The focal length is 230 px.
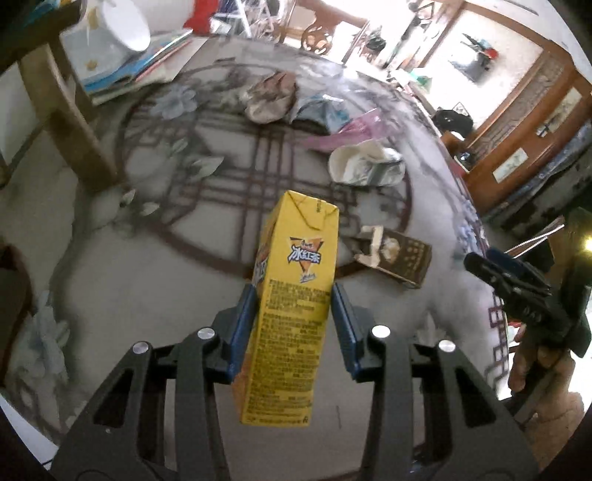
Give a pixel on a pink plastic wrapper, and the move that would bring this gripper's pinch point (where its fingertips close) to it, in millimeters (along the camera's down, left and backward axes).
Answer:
[348,133], offset (-169, -74, -155)

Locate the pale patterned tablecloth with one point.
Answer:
(93, 259)

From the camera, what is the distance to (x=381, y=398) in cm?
4.7

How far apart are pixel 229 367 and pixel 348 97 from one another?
503mm

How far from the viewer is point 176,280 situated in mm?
162

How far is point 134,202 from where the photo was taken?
0.177m

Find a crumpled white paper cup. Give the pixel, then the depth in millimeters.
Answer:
(365, 165), 260 millimeters

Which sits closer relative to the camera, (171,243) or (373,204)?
(171,243)

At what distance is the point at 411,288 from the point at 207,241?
217 mm

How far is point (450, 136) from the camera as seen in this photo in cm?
200.3

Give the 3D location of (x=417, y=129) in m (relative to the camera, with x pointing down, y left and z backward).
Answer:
(-0.260, -0.313, -0.476)

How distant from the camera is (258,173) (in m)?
0.239

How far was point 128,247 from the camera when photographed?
158 mm

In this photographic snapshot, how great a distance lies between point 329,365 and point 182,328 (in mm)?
123

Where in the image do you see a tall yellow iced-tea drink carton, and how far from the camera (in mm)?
[292, 296], 112 mm

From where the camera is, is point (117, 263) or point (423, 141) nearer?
point (117, 263)

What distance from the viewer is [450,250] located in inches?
11.48

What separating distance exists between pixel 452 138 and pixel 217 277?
286.0 centimetres

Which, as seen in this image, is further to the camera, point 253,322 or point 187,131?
point 187,131

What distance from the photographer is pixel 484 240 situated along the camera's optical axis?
0.357m

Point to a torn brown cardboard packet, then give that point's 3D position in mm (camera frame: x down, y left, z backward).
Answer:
(398, 255), at (24, -104, -213)

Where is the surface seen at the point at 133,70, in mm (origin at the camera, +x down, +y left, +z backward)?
(-227, 226, -196)
